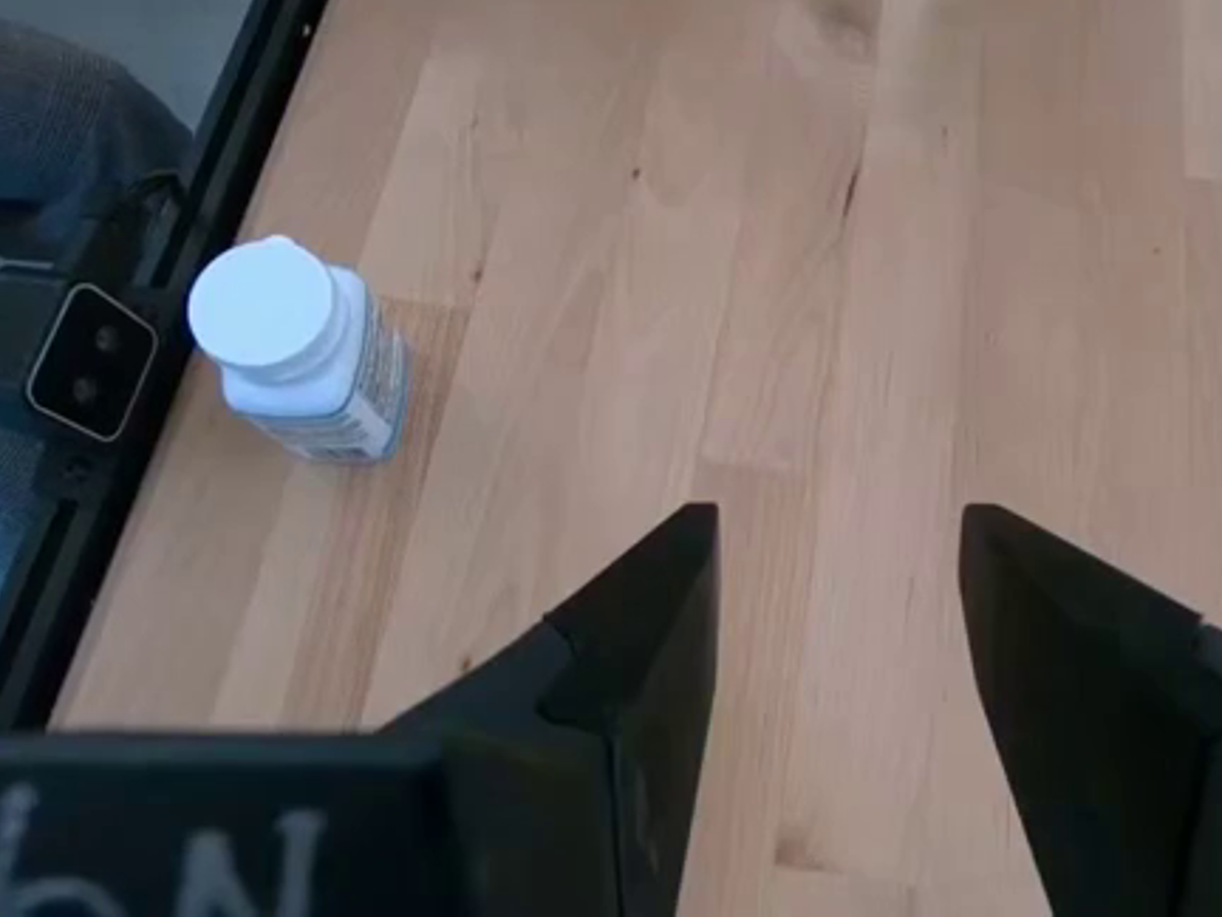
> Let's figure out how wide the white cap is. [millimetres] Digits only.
39
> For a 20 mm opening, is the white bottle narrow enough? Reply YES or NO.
NO
